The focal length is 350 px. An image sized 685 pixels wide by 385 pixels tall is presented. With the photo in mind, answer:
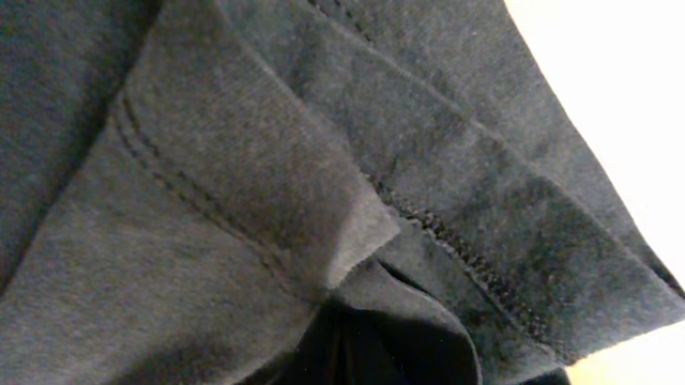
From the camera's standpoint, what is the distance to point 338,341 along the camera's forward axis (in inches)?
2.76

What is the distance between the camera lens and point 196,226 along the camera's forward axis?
8.0cm

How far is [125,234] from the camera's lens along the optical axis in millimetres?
78

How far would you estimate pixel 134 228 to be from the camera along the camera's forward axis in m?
0.078

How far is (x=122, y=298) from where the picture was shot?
0.080 metres

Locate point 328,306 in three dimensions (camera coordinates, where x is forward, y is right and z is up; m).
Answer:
(0.086, -0.003, -0.029)

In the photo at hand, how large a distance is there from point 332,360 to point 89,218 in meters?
0.061

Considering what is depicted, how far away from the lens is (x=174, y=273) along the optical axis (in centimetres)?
8.1

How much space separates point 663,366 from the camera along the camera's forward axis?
0.112 metres

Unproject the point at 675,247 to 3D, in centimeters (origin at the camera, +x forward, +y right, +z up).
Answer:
(9.1, 8.9, -1.5)

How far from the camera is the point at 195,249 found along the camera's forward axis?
3.20 inches

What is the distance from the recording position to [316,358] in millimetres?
62

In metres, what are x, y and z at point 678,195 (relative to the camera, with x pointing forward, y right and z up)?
(0.085, 0.083, -0.001)
